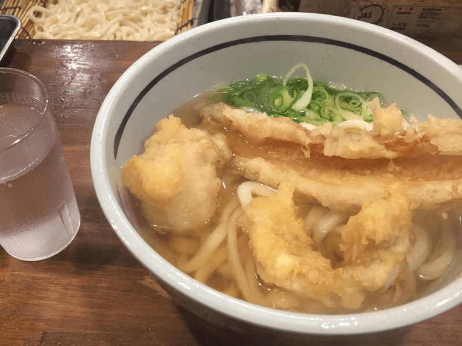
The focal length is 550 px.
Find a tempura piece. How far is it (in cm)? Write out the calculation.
Pixel: (317, 272)
Opposite edges: (251, 246), (409, 250)
Apparent size = √((409 - 251)² + (250 - 246)²) = 158 px
True size ≈ 7.5 cm
Depth = focal length · true size / apparent size = 550 · 7.5 / 158 = 26.1 cm
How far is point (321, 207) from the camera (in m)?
0.30
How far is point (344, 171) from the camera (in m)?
0.30
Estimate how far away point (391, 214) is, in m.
0.26
